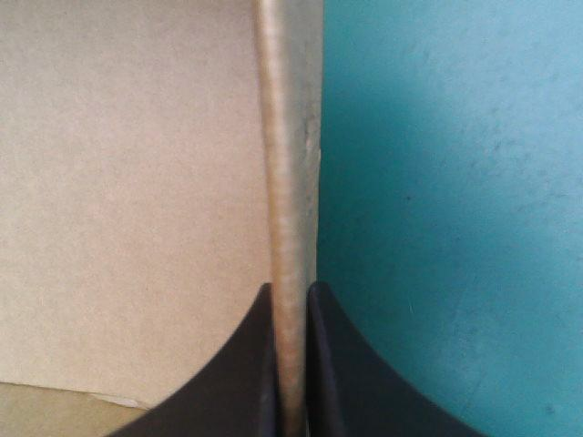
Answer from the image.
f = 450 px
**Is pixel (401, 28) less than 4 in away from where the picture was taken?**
no

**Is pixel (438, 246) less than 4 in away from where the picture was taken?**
no

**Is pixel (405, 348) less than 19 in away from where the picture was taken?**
yes

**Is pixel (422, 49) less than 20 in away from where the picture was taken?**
yes

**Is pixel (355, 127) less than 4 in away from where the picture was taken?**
no

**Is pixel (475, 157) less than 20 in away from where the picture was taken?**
yes

